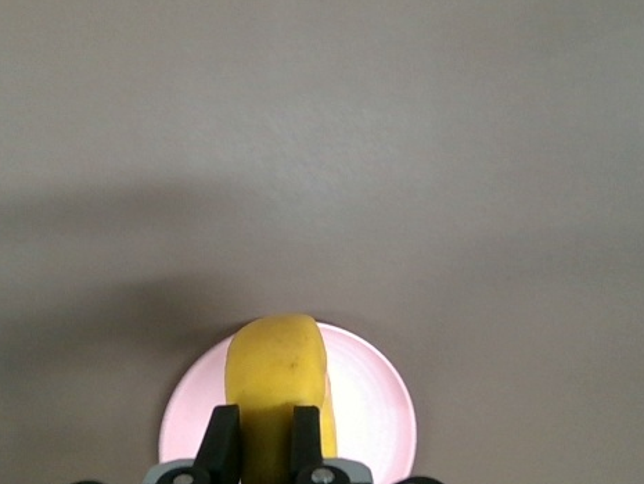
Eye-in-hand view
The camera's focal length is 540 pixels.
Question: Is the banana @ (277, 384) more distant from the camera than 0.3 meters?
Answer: no

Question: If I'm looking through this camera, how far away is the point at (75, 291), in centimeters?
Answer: approx. 38.3 centimeters

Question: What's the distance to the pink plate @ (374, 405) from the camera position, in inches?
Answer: approx. 16.8 inches

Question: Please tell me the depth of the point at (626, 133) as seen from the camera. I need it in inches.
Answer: approx. 18.0 inches

